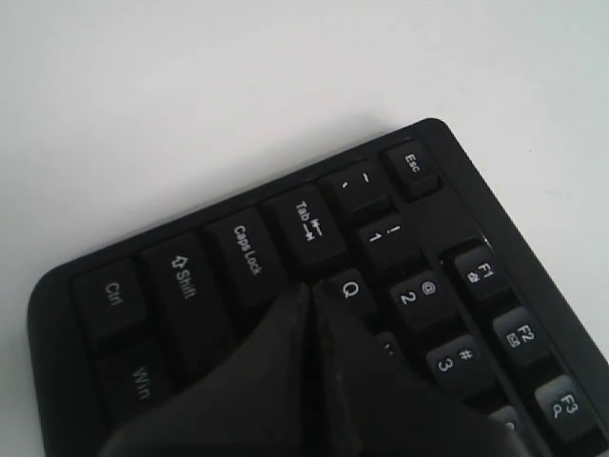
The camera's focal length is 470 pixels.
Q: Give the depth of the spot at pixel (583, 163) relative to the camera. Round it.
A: around 0.17 m
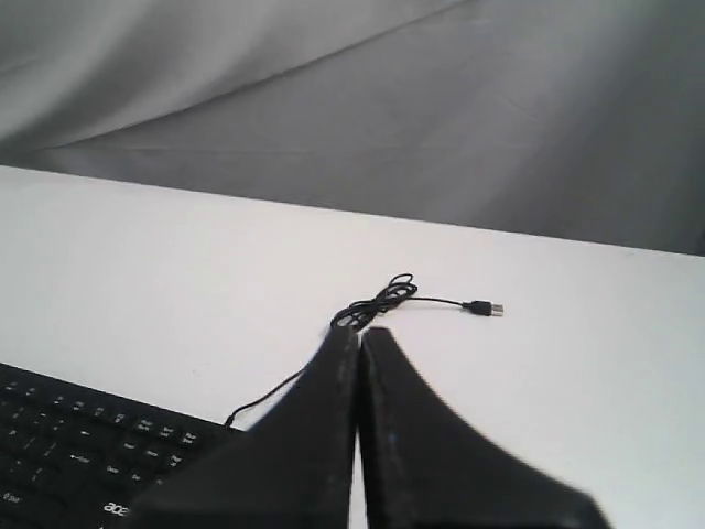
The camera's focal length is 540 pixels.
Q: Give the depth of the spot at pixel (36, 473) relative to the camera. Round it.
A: around 0.39 m
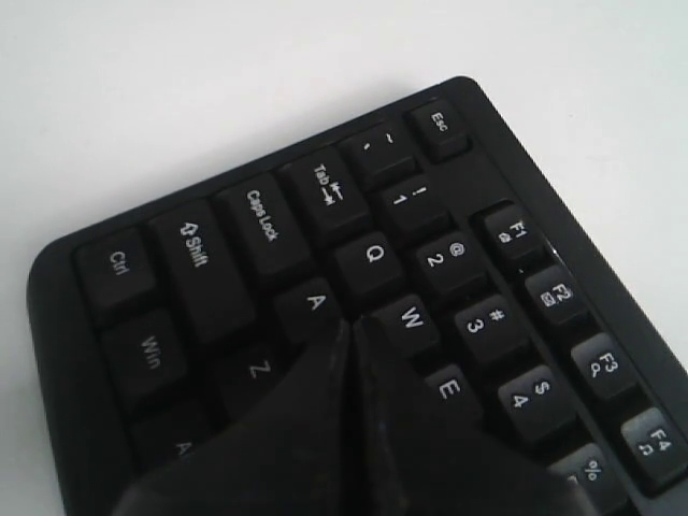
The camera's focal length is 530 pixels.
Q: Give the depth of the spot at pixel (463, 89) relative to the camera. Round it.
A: around 0.16 m
